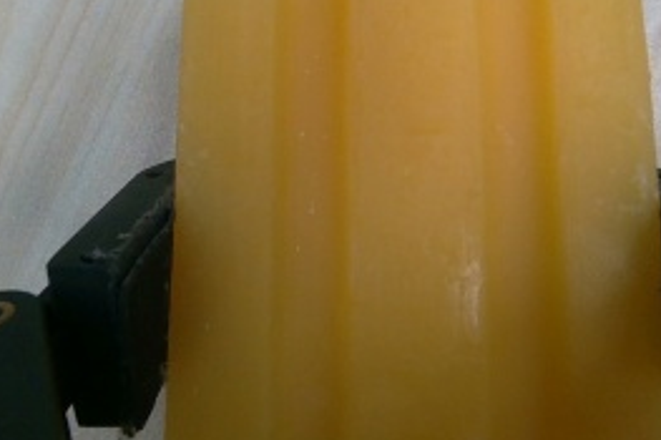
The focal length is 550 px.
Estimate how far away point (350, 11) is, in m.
0.084
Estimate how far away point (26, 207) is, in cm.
11.0
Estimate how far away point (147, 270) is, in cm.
6.9
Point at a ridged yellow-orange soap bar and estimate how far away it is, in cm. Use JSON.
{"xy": [413, 167], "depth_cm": 8.1}
